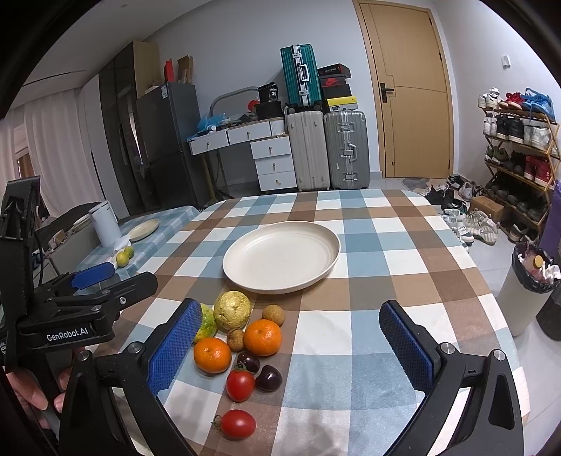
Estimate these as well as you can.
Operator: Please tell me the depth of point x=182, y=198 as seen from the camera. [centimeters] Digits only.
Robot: 223.5
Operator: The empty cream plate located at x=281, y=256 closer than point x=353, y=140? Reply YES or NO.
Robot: YES
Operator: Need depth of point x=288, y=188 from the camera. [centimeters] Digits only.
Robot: 205.5
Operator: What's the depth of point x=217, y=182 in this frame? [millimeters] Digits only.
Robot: 2525
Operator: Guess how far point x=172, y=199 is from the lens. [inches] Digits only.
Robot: 89.8
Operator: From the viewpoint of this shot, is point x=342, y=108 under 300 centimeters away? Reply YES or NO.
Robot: YES
